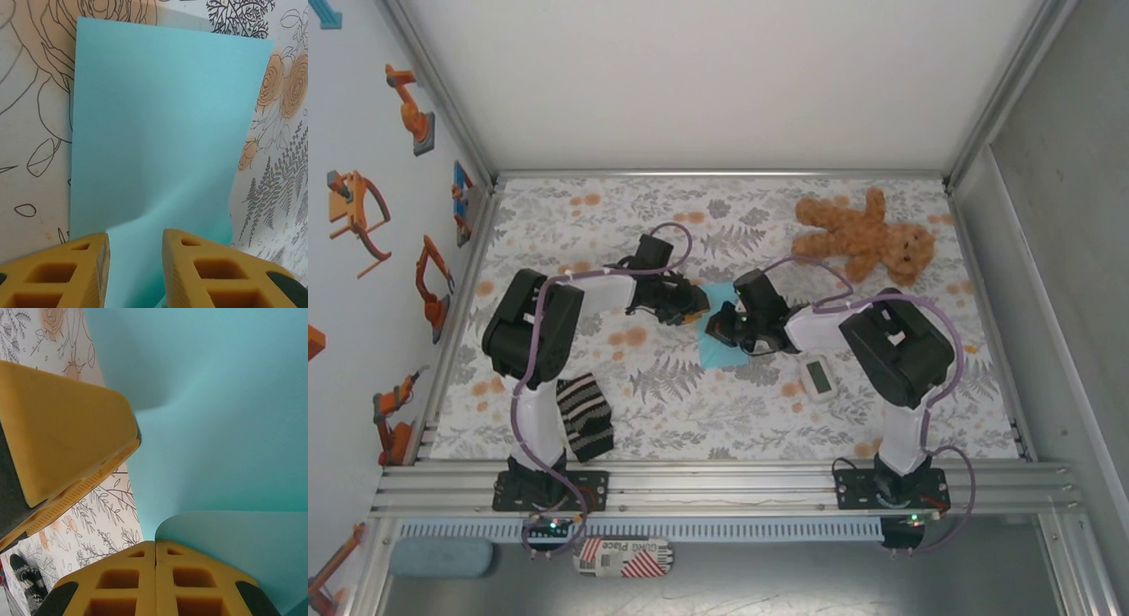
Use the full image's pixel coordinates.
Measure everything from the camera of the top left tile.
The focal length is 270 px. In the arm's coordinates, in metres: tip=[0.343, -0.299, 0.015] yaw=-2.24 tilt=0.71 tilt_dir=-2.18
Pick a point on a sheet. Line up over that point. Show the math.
Sheet: pixel (166, 114)
Where the gripper would land: (123, 234)
Error right in the image ~ 0.019 m
Error up in the image ~ 0.041 m
Image right, in the arm's axes = (cos(yaw), sin(yaw)) = (cos(-2.24), sin(-2.24)) = (-0.620, -0.784)
Image up, in the arm's axes = (-sin(yaw), cos(yaw)) = (0.784, -0.620)
Move = error right * image right + error up * image up = 0.019 * (-0.620, -0.784) + 0.041 * (0.784, -0.620) = (0.020, -0.040) m
Goal = tip + move = (0.343, -0.299) + (0.020, -0.040) = (0.363, -0.339) m
Distance to move = sqrt(0.020**2 + (-0.040)**2) = 0.045 m
Already lined up (within 0.02 m)? 0.045 >= 0.02, so no
